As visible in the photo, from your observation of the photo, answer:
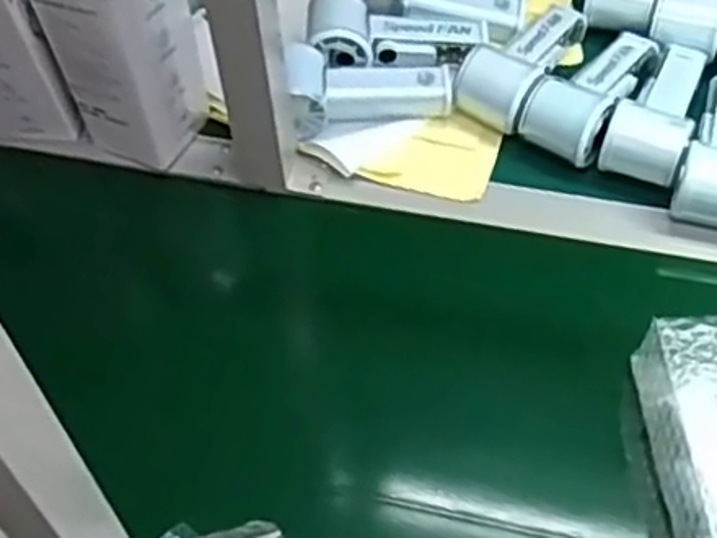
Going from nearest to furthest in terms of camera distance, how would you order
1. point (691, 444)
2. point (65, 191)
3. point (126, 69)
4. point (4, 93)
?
point (691, 444)
point (126, 69)
point (4, 93)
point (65, 191)

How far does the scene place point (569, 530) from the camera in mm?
604

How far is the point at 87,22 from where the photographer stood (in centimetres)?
68.0

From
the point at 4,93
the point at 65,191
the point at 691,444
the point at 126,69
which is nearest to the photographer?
the point at 691,444

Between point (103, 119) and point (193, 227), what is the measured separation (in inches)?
8.96

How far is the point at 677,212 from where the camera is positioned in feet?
2.367

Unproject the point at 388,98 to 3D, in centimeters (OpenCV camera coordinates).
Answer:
(2.4, -13.7, 78.6)

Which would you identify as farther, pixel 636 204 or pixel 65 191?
pixel 65 191

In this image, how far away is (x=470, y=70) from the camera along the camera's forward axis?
767 mm

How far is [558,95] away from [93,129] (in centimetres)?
37.1

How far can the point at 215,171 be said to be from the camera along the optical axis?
0.791 meters

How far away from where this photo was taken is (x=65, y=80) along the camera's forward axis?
0.750m

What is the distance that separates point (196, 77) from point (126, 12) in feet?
0.366

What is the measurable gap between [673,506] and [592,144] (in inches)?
11.31

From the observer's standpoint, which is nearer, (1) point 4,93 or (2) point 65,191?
(1) point 4,93

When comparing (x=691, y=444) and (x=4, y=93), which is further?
(x=4, y=93)

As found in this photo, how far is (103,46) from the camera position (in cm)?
68.7

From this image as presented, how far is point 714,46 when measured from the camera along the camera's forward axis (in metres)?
0.802

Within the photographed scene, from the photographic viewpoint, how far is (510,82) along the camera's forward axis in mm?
758

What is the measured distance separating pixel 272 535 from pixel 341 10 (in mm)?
432

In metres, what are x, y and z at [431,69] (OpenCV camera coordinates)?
(0.058, -0.160, 0.781)

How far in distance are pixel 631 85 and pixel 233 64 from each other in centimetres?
33.1

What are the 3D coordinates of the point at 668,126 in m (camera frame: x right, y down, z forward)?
(0.229, -0.105, 0.716)
